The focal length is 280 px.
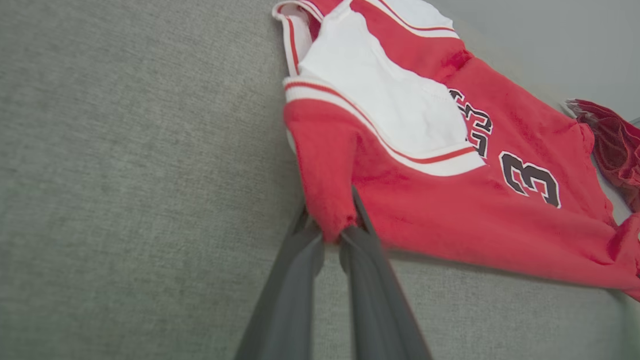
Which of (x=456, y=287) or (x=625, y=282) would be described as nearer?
(x=456, y=287)

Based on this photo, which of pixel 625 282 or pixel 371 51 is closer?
pixel 371 51

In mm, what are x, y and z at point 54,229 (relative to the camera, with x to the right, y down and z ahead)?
(-97, 18, 106)

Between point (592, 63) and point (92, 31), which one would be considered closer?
point (92, 31)

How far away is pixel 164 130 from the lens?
133mm

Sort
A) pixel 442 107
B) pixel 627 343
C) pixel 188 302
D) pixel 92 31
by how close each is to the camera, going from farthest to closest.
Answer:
pixel 627 343, pixel 442 107, pixel 92 31, pixel 188 302

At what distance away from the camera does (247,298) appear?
4.88 inches

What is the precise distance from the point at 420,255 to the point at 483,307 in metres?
0.06

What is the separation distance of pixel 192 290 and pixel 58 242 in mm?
50

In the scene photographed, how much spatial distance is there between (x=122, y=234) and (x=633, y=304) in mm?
455

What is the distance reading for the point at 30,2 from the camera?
0.13 metres

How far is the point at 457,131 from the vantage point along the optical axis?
197 millimetres

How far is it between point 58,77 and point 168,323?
0.376 feet

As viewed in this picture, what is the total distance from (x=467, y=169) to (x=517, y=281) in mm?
99

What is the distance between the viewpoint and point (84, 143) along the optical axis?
0.389 feet

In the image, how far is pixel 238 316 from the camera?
12.0 centimetres

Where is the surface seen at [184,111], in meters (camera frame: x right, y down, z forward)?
(-0.066, -0.034, 0.140)

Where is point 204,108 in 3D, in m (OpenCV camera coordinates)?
(-0.058, -0.037, 0.144)

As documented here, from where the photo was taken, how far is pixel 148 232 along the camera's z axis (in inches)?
4.64

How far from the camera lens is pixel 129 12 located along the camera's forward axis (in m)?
0.15

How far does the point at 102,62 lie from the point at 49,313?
0.11 metres

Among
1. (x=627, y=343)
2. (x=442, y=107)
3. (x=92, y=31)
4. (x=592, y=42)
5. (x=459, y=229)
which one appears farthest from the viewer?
(x=592, y=42)

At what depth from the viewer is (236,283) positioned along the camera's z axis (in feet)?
0.41
